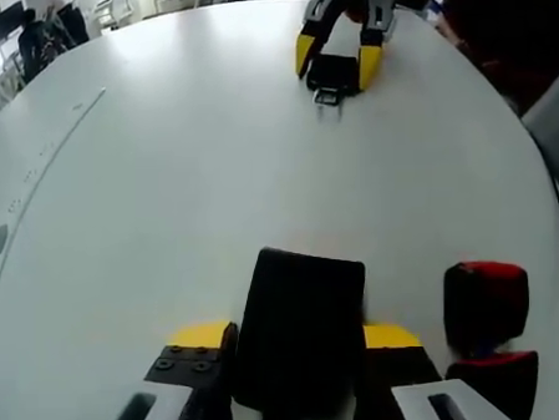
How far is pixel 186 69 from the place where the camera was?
29.6 centimetres

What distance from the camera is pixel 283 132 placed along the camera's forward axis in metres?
0.209

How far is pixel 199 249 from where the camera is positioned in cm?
15.7

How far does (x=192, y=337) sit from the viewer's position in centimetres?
9.2

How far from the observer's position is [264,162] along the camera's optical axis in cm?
19.3

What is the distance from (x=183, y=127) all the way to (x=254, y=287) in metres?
0.175

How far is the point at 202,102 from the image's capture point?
244mm

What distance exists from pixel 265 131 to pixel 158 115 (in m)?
0.122

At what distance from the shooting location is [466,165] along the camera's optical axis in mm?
181

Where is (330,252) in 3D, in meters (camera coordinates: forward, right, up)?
(0.152, 0.030, -0.025)

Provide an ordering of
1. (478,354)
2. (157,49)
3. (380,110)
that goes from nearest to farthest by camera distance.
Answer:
1. (478,354)
2. (380,110)
3. (157,49)

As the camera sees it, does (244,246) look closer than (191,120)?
Yes

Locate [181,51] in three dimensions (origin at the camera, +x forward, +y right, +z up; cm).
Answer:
(33.8, -15.7, 24.4)

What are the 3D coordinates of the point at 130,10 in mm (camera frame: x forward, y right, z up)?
(2659, -2328, 2968)

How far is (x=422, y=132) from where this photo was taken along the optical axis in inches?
8.01

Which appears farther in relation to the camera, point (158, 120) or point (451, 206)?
point (158, 120)

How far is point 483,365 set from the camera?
0.082 m

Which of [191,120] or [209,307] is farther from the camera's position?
[191,120]

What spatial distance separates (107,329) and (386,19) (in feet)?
1.169

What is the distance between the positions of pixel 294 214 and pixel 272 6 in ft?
1.779

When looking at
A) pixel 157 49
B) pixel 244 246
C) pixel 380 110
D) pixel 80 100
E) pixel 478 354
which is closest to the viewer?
pixel 478 354

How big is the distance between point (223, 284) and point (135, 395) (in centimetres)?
9.4

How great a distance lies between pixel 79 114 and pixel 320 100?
0.326 m
